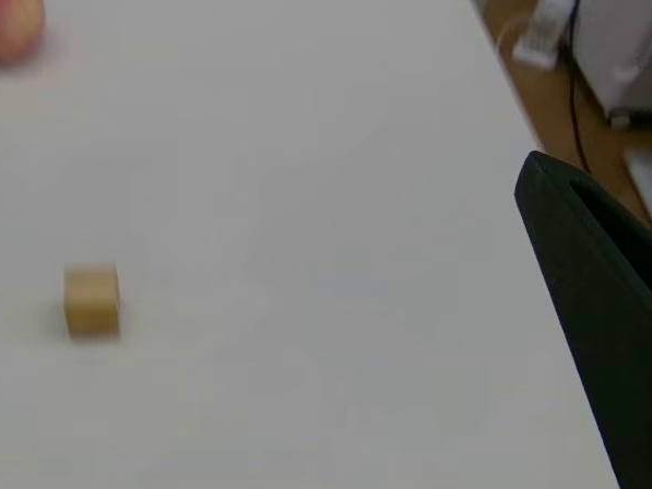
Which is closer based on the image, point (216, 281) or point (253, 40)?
point (216, 281)

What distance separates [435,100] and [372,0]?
0.504 feet

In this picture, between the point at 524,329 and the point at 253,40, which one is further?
the point at 253,40

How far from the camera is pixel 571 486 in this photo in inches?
13.75

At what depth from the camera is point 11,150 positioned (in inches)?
17.68

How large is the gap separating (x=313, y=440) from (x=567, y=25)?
168.5 centimetres

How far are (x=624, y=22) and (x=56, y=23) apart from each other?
1.346 m

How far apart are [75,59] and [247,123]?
15.7cm

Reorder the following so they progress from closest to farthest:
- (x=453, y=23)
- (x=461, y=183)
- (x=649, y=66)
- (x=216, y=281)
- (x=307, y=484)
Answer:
(x=307, y=484) < (x=216, y=281) < (x=461, y=183) < (x=453, y=23) < (x=649, y=66)

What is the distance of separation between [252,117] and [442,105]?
145 mm

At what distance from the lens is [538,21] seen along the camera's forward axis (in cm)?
181.5

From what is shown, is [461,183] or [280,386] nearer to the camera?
[280,386]

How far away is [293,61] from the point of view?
1.857ft

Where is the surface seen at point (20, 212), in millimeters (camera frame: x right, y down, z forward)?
(-189, -19, 411)

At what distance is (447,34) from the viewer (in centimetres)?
62.4

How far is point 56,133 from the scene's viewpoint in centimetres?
46.6

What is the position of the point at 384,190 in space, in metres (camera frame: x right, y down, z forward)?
(0.036, -0.036, 0.475)

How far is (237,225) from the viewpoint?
432 millimetres

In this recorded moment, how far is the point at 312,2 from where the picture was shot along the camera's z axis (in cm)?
63.5

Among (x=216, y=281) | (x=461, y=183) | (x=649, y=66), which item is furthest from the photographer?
(x=649, y=66)

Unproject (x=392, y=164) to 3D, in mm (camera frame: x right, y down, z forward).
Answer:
(42, -55, 495)

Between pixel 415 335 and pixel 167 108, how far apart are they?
0.243 metres

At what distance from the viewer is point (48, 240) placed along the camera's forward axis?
1.311 ft
